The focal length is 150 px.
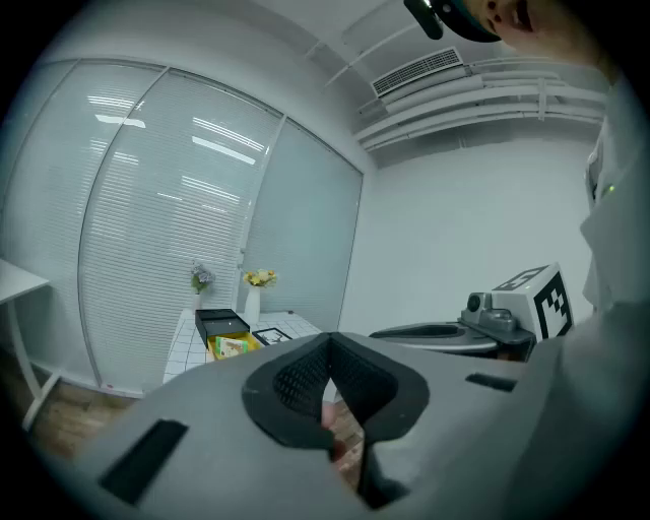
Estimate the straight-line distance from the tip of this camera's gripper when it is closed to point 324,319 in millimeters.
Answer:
1486

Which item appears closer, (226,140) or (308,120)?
(226,140)

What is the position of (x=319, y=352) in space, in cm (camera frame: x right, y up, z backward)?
(-0.4, -5.7, -8.6)

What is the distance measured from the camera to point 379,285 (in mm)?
1441

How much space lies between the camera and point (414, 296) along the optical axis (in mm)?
1224

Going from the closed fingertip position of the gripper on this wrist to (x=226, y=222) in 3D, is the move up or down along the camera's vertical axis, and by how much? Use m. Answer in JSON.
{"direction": "up", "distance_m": 0.299}

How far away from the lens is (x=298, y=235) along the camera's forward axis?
124.1 cm

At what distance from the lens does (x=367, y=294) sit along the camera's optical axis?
1.500m

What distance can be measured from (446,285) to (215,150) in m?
2.008

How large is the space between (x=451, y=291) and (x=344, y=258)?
3.412 feet

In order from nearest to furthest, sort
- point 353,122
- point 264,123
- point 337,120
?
point 264,123 → point 337,120 → point 353,122

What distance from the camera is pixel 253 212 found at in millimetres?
988

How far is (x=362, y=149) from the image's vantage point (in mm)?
1631

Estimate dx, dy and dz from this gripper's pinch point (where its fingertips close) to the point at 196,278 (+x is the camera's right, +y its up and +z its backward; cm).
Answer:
(-75.1, -5.4, -61.1)

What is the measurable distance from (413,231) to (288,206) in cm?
114.8

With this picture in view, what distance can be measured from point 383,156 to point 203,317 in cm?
236.3

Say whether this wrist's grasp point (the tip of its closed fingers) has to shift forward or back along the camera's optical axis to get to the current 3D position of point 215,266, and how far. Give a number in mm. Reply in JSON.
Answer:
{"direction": "forward", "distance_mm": 762}

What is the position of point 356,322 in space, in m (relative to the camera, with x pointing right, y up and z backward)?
(0.314, -0.646, -1.505)

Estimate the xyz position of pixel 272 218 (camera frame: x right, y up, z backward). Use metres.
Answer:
(-0.404, 0.311, -1.097)

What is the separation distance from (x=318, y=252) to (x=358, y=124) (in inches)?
68.64

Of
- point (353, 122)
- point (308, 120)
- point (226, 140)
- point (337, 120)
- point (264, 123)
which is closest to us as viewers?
point (226, 140)

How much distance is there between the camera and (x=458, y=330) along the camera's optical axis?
0.109 meters

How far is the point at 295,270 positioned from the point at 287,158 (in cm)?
93.8

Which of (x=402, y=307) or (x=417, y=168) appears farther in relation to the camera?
(x=417, y=168)

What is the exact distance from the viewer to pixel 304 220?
4.152 ft

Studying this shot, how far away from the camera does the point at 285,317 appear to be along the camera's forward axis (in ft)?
3.537
